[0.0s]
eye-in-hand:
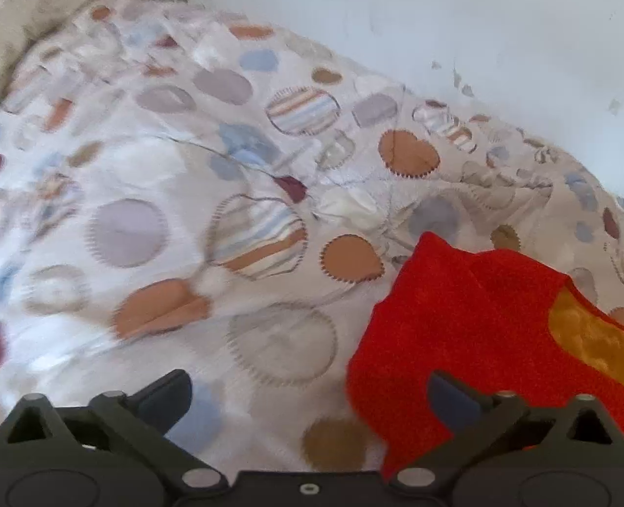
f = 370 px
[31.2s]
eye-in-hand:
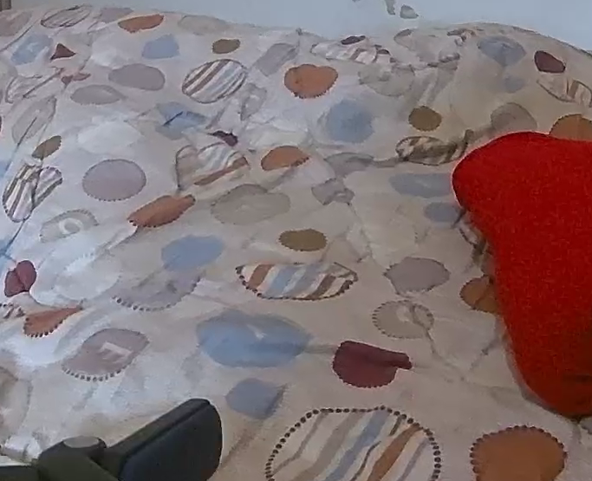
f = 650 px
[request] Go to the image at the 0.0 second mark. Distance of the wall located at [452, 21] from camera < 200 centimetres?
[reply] Yep
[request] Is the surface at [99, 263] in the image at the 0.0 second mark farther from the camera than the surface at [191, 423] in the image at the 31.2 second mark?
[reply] Yep
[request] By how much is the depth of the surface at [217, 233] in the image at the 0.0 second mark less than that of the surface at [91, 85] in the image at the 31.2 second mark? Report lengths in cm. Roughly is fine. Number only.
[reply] 46
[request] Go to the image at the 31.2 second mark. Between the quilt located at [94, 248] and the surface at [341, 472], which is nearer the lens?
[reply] surface at [341, 472]
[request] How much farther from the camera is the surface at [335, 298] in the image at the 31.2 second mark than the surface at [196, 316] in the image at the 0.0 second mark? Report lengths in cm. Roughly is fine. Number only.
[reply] 22
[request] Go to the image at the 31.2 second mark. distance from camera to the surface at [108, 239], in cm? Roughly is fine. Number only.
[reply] 52
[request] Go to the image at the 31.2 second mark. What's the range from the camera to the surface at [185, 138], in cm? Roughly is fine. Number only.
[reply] 67
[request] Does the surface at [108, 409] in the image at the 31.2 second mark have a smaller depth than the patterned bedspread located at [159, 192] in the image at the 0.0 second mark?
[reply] Nope
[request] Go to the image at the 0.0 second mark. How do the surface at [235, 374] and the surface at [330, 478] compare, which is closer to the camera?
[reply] surface at [330, 478]
